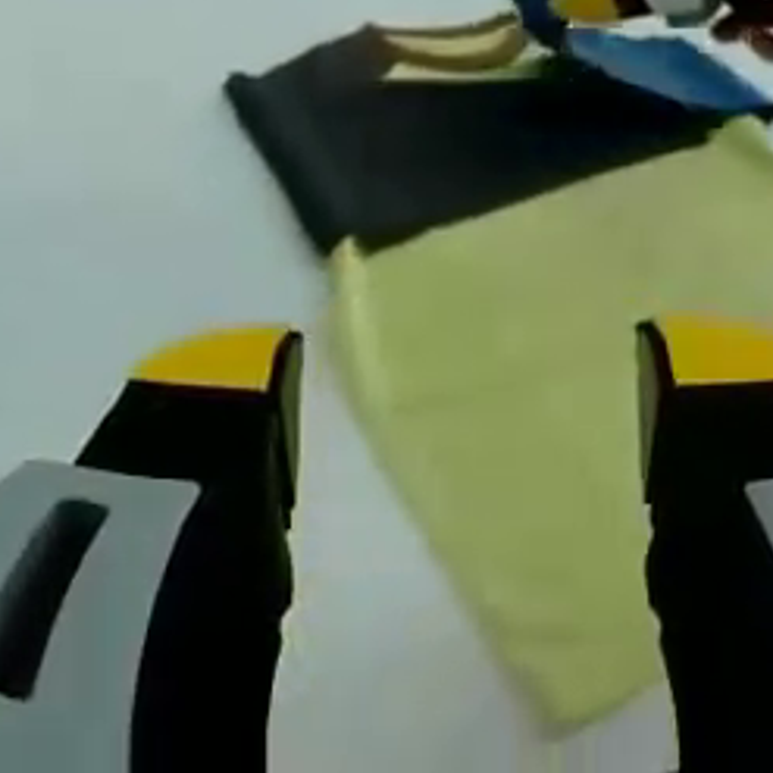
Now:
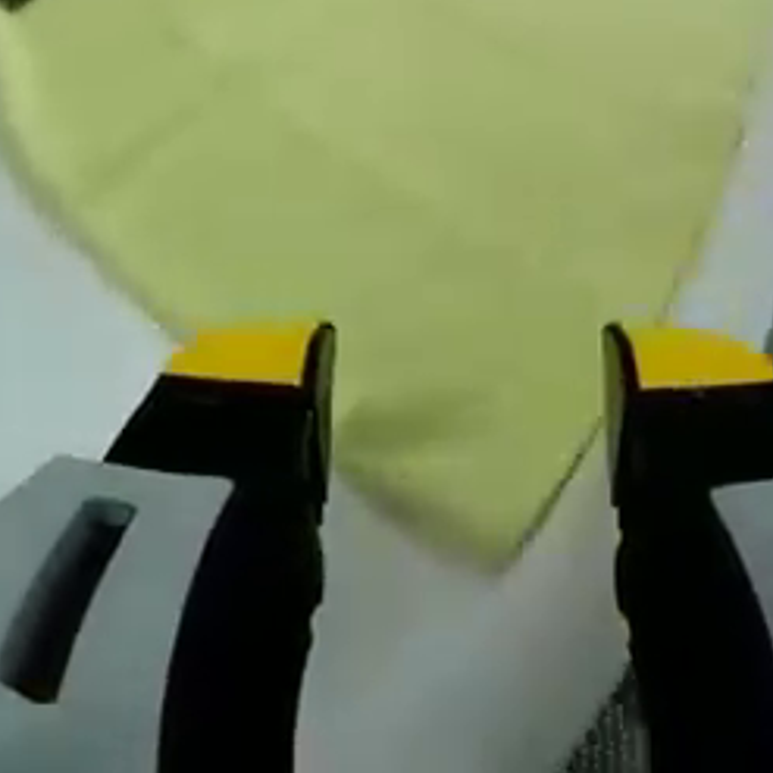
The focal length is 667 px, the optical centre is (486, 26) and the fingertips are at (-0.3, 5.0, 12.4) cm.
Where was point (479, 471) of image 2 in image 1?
[577, 668]
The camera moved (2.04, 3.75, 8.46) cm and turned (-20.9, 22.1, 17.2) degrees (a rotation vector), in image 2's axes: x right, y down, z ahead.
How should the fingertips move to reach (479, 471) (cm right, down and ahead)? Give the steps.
Match in image 1: (577, 668)
Lens distortion: too large to triangulate
Depth by eye ≈ 13.4 cm
Right of the camera ≈ -0.2 cm
Down from the camera ≈ 10.7 cm
Offset = (right, down, depth) - fingertips = (-0.2, 10.7, 13.4) - (-0.3, 5.0, 12.4) = (0.1, 5.7, 1.0) cm
Is that point where the fingertips would close? no
